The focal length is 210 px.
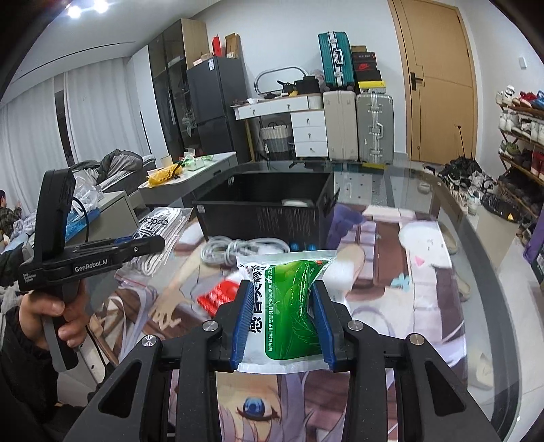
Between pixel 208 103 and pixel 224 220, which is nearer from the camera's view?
pixel 224 220

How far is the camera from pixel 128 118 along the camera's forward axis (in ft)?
7.702

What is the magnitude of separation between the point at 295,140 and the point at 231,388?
2162mm

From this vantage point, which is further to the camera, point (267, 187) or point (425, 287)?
point (267, 187)

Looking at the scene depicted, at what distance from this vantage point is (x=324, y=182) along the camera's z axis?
0.301 metres

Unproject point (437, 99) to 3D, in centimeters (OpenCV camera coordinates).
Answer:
(167.9, -148.3, 141.3)

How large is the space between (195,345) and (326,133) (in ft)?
6.828

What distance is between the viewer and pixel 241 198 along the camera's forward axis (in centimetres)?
37.0

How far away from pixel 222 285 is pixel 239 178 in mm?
209

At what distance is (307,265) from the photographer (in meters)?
0.128

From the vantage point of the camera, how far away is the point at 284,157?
220.4 centimetres

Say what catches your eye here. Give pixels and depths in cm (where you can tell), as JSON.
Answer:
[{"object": "lace bag", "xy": [160, 231]}, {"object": "printed mat", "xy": [408, 272], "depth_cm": 21.1}]

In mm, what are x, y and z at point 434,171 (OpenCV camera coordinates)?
(1316, -556, 1392)

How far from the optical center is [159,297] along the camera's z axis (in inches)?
8.95

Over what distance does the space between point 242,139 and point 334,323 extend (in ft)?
8.404

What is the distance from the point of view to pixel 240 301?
0.099 meters

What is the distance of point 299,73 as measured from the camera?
1804 millimetres

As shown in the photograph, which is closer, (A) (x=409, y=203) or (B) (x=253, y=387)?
(B) (x=253, y=387)
